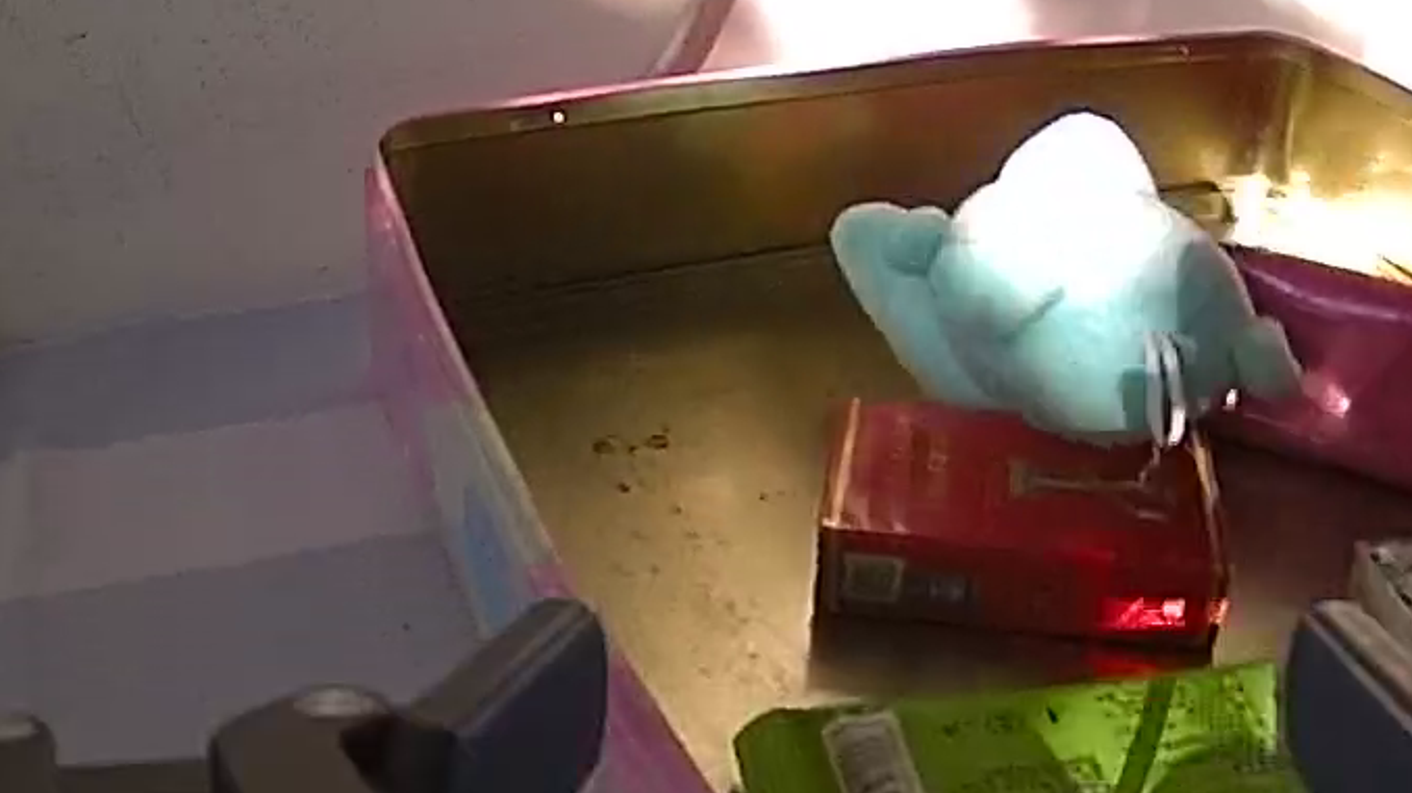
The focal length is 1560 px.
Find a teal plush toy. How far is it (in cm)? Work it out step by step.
Location: (1063, 298)
Edges: (909, 369), (1209, 239)
Span in the image = sqrt((1209 - 909)**2 + (369 - 239)**2) = 327 px
True span ~ 7.1 cm
Distance = focal length * true span / span in the image = 1560 * 7.1 / 327 = 33.9 cm
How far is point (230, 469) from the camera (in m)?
0.354
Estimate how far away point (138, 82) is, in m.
0.388
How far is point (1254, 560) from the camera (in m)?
0.360
